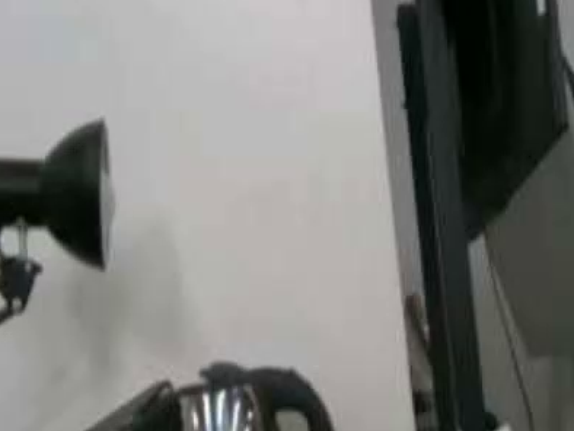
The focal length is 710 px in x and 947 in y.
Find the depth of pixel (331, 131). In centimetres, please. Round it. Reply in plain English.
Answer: The distance from the camera to pixel (331, 131) is 93 cm.
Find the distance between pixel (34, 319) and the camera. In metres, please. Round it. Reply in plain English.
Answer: The distance from the camera to pixel (34, 319) is 0.96 m.
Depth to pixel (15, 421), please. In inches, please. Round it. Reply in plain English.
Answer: The distance from the camera to pixel (15, 421) is 37 in.
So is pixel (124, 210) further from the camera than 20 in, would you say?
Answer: Yes.
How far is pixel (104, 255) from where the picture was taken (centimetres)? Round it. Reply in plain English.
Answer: From the lens, pixel (104, 255) is about 76 cm away.
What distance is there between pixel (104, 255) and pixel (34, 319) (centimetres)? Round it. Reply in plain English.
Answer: From pixel (104, 255) to pixel (34, 319) it is 25 cm.
